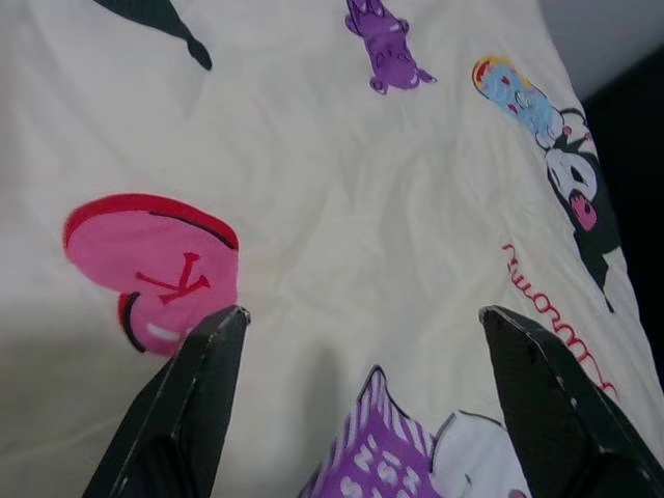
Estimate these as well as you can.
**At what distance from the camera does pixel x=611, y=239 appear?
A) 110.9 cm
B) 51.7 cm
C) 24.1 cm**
B

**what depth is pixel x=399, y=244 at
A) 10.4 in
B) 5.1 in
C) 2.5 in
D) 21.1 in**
A

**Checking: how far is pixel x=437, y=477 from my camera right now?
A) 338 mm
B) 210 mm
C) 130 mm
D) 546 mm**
B

